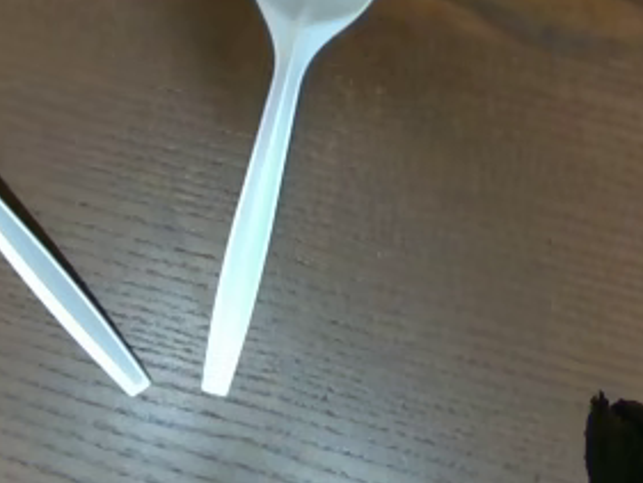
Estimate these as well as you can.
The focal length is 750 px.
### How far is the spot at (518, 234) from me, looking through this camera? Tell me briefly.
The estimated depth of the spot at (518, 234) from the camera is 8.5 inches.

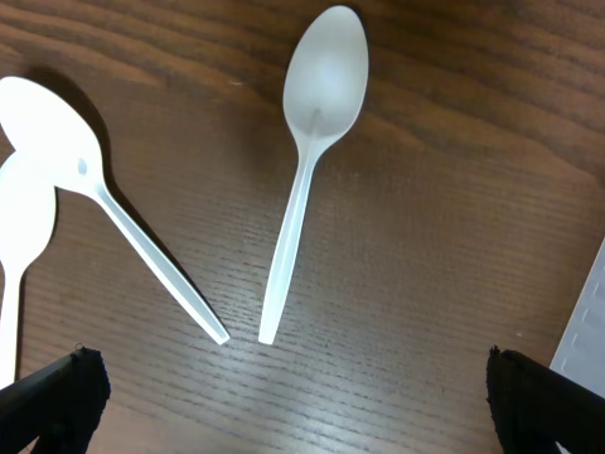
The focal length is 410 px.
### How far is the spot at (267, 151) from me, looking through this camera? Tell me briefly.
The estimated depth of the spot at (267, 151) from the camera is 8.1 inches.

